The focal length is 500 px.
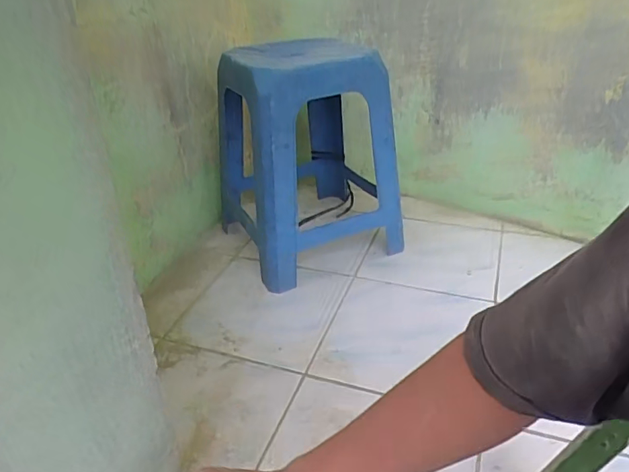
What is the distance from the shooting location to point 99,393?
37.2 cm

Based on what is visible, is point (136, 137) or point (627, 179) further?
point (627, 179)

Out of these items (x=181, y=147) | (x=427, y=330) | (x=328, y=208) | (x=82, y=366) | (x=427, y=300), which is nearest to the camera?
(x=82, y=366)

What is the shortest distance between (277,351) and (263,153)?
383 millimetres

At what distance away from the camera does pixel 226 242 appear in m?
1.28

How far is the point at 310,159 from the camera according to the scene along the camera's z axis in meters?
1.37

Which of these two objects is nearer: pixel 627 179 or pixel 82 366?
pixel 82 366

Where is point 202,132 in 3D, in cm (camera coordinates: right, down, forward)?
(-28.0, -25.8, 125.3)

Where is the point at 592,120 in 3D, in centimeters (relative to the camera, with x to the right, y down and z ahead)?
(65.5, -27.2, 118.2)

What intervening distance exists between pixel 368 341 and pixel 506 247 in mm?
496

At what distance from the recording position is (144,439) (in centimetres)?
42.8

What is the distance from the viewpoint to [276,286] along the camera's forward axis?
1111mm

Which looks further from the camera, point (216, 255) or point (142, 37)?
point (216, 255)

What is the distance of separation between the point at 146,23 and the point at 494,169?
893 millimetres

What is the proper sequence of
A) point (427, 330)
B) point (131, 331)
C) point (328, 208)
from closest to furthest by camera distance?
point (131, 331) < point (427, 330) < point (328, 208)

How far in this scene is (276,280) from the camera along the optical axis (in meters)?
1.11

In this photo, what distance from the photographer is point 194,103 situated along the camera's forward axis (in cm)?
118.8

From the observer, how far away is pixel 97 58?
936 millimetres

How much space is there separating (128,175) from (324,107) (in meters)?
0.44

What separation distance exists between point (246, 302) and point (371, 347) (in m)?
0.30

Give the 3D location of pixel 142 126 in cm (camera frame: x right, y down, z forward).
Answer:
(-35.8, -22.8, 104.1)

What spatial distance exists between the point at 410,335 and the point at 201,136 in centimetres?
70.9

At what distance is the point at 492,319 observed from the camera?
360mm
